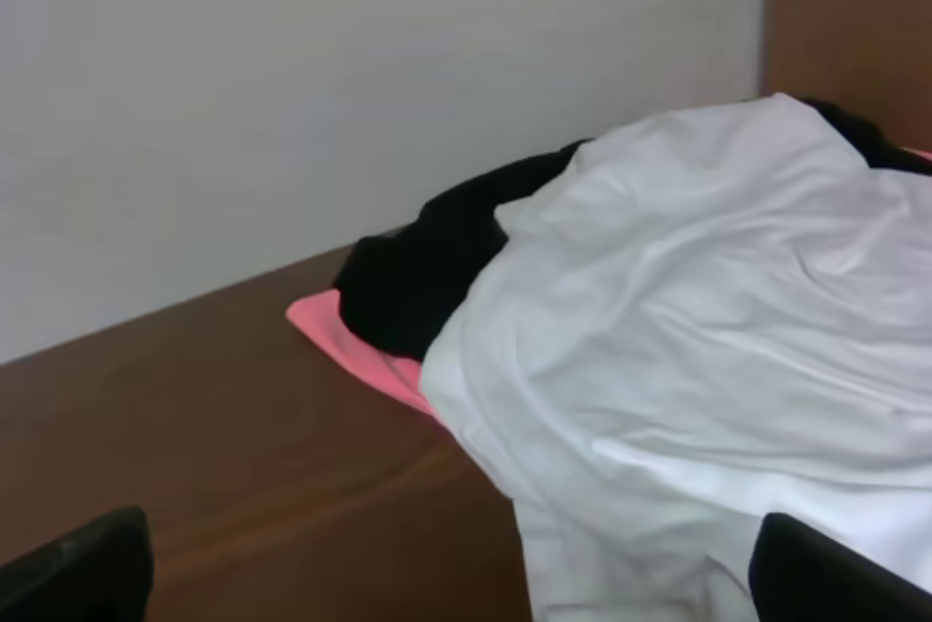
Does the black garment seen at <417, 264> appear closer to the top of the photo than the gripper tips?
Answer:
Yes.
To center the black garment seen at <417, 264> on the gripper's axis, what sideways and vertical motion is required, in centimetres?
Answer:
The alignment correction needed for the black garment seen at <417, 264> in the gripper's own frame is 2.7 cm left and 6.9 cm down.
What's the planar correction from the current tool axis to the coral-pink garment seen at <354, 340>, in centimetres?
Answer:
The gripper should go 7.0 cm left and 11.2 cm down.
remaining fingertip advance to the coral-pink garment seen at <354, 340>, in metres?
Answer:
Something like 0.324 m.
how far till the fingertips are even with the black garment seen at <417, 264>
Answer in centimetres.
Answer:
Around 36.2 cm to go.
